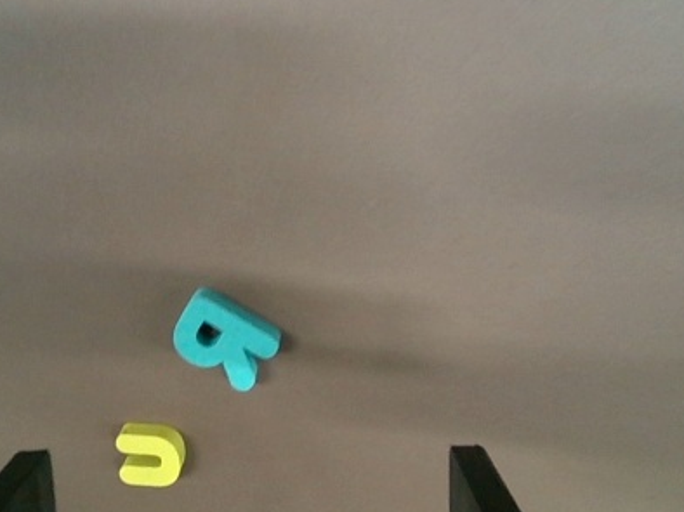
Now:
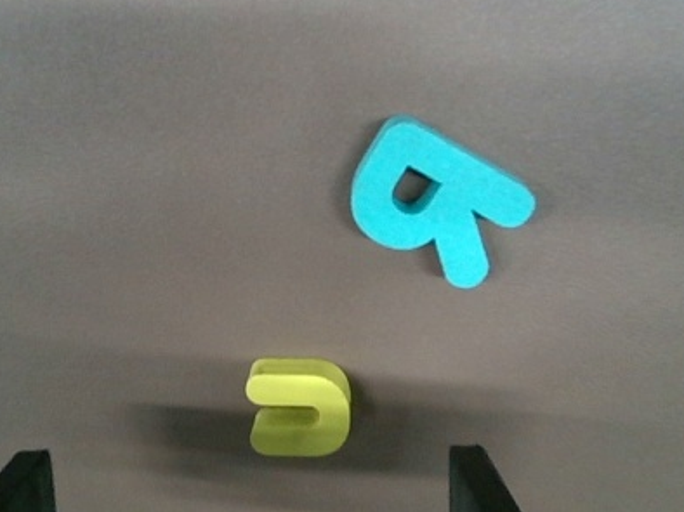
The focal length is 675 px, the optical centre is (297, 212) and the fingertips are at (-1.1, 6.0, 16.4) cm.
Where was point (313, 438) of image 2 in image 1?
[158, 475]
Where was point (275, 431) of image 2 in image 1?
[134, 469]
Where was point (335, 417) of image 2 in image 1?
[172, 463]
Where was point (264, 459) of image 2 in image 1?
[128, 485]
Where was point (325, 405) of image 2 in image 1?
[166, 455]
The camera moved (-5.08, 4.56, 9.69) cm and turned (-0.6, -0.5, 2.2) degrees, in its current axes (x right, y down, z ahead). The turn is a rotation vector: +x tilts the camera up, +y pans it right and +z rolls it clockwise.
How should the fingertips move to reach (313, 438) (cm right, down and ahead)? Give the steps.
In image 1: (158, 475)
Lens distortion: small
With the camera's turn undone = (158, 475) rotated by (0.6, 0.5, -2.2) degrees = (175, 471)
Shift in x = 175 − 313 = -138 px
Pixels from centre = 175 − 297 = -122 px
Depth = (focal length × move right − pixels from centre × move ahead) / shift = (675 × (-5.08) − (-122) × 9.69) / (-138) = (-3429 − (-1182.18)) / (-138) = -2246.82 / (-138) = 16.3 cm
Right of the camera = (x − centre x) × depth / focal length = (313 − 297) × 16.3 / 675 = 0.4 cm
Down from the camera = (y − centre y) × depth / focal length = (438 − 212) × 16.3 / 675 = 5.5 cm
Offset = (right, down, depth) − fingertips = (0.4, 5.5, 16.3) − (-1.1, 6.0, 16.4) = (1.5, -0.5, -0.1) cm
Between the fingers? yes
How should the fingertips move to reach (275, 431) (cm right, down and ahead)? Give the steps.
In image 1: (134, 469)
Lens distortion: small
With the camera's turn undone = (134, 469) rotated by (0.6, 0.5, -2.2) degrees = (151, 466)
Shift in x = 151 − 275 = -124 px
Pixels from centre = 151 − 297 = -146 px
Depth = (focal length × move right − pixels from centre × move ahead) / shift = (675 × (-5.08) − (-146) × 9.69) / (-124) = (-3429 − (-1414.74)) / (-124) = -2014.26 / (-124) = 16.2 cm
Right of the camera = (x − centre x) × depth / focal length = (275 − 297) × 16.2 / 675 = -0.5 cm
Down from the camera = (y − centre y) × depth / focal length = (431 − 212) × 16.2 / 675 = 5.3 cm
Offset = (right, down, depth) − fingertips = (-0.5, 5.3, 16.2) − (-1.1, 6.0, 16.4) = (0.6, -0.7, -0.2) cm
Between the fingers? yes
